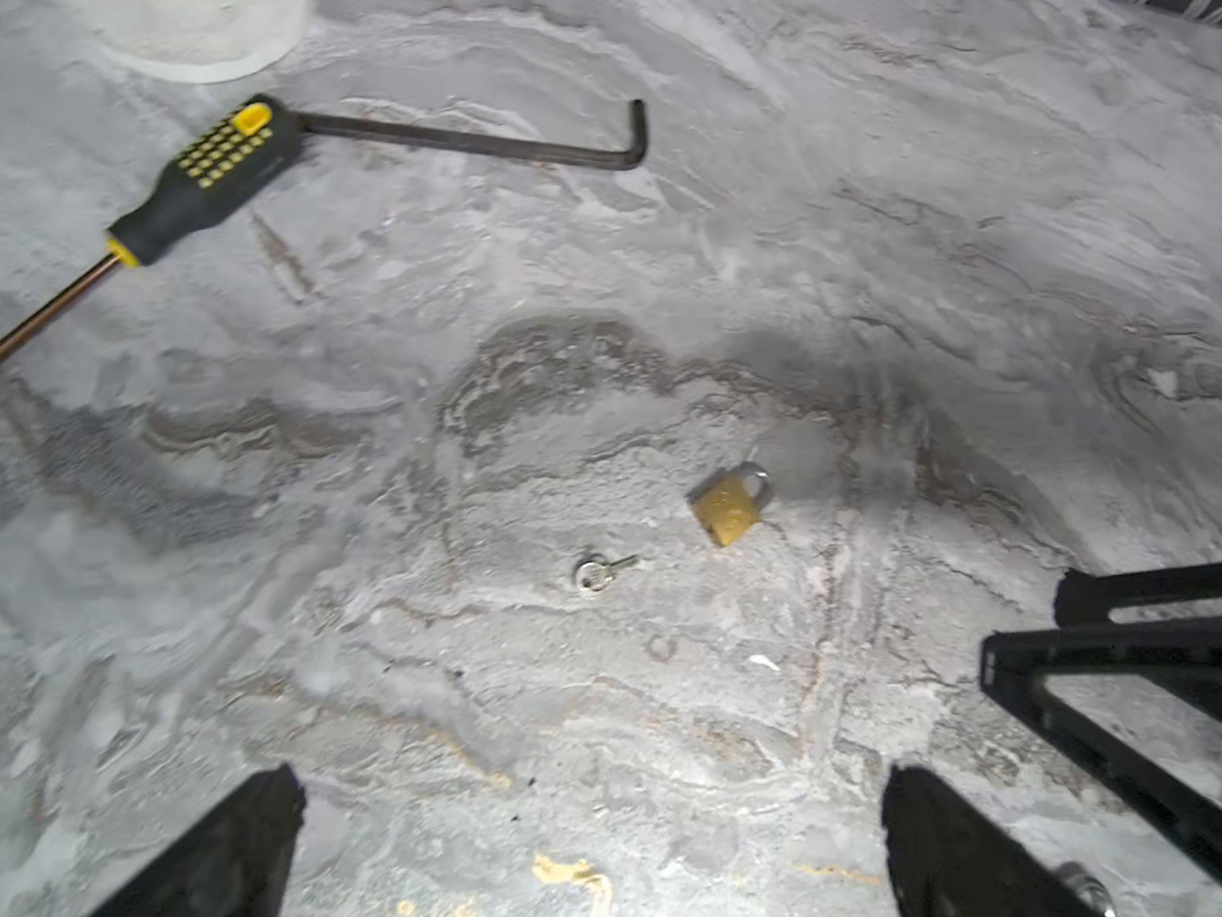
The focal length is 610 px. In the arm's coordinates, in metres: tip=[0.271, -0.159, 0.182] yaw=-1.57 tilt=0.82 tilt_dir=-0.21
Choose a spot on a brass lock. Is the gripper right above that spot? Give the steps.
Brass lock: at (728, 510)
Going straight down, the gripper lands at: (499, 740)
Error right in the image ≈ 0.103 m
Error up in the image ≈ 0.093 m
Image right, in the arm's axes = (cos(yaw), sin(yaw)) = (cos(-1.57), sin(-1.57)) = (0.001, -1.000)
Image up, in the arm's axes = (-sin(yaw), cos(yaw)) = (1.000, 0.001)
Move = error right × image right + error up × image up = 0.103 × (0.001, -1.000) + 0.093 × (1.000, 0.001) = (0.093, -0.103) m
Target = tip + move = (0.271, -0.159) + (0.093, -0.103) = (0.364, -0.262) m
Distance to move = √(0.093² + (-0.103)²) = 0.139 m
Lined up (within 0.02 m)? 0.139 ≥ 0.02, so no
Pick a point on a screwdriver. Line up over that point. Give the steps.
Screwdriver: at (246, 151)
Going straight down, the gripper lands at: (499, 740)
Error right in the image ≈ -0.121 m
Error up in the image ≈ 0.227 m
Image right, in the arm's axes = (cos(yaw), sin(yaw)) = (cos(-1.57), sin(-1.57)) = (0.001, -1.000)
Image up, in the arm's axes = (-sin(yaw), cos(yaw)) = (1.000, 0.001)
Move = error right × image right + error up × image up = -0.121 × (0.001, -1.000) + 0.227 × (1.000, 0.001) = (0.227, 0.121) m
Target = tip + move = (0.271, -0.159) + (0.227, 0.121) = (0.498, -0.038) m
Distance to move = √(0.227² + 0.121²) = 0.257 m
Lined up before the move (within 0.02 m)? 0.257 ≥ 0.02, so no
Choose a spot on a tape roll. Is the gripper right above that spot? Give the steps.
Tape roll: at (185, 37)
Going straight down, the gripper lands at: (499, 740)
Error right in the image ≈ -0.163 m
Error up in the image ≈ 0.296 m
Image right, in the arm's axes = (cos(yaw), sin(yaw)) = (cos(-1.57), sin(-1.57)) = (0.001, -1.000)
Image up, in the arm's axes = (-sin(yaw), cos(yaw)) = (1.000, 0.001)
Move = error right × image right + error up × image up = -0.163 × (0.001, -1.000) + 0.296 × (1.000, 0.001) = (0.296, 0.163) m
Target = tip + move = (0.271, -0.159) + (0.296, 0.163) = (0.567, 0.004) m
Distance to move = √(0.296² + 0.163²) = 0.338 m
Lined up (within 0.02 m)? 0.338 ≥ 0.02, so no
